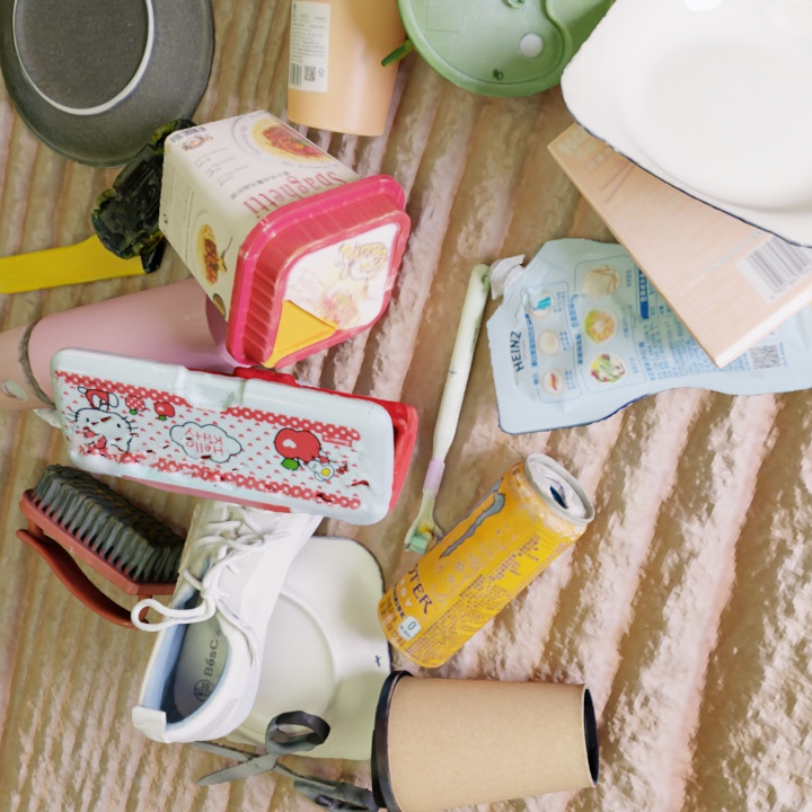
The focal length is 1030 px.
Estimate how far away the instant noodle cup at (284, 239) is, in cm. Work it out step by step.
Edge pixels: (268, 112), (268, 368)
True span across the line of sight ≈ 15.3 cm
Span in the image = 368 - 112 = 256 px
Distance from the camera = focal length · true span / span in the image = 1030 · 15.3 / 256 = 61.6 cm
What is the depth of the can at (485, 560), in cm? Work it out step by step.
Edge pixels: (396, 650), (574, 476)
True span across the line of sight ≈ 15.3 cm
Span in the image = √((574 - 396)² + (650 - 476)²) = 249 px
Distance from the camera = focal length · true span / span in the image = 1030 · 15.3 / 249 = 63.3 cm
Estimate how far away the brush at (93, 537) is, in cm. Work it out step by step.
Edge pixels: (21, 494), (169, 592)
True span across the line of sight ≈ 12.6 cm
Span in the image = √((169 - 21)² + (592 - 494)²) = 178 px
Distance from the camera = focal length · true span / span in the image = 1030 · 12.6 / 178 = 72.9 cm
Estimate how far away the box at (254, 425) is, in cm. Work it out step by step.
Edge pixels: (52, 397), (412, 460)
True span across the line of sight ≈ 20.9 cm
Span in the image = √((412 - 52)² + (460 - 397)²) = 365 px
Distance from the camera = focal length · true span / span in the image = 1030 · 20.9 / 365 = 59.0 cm
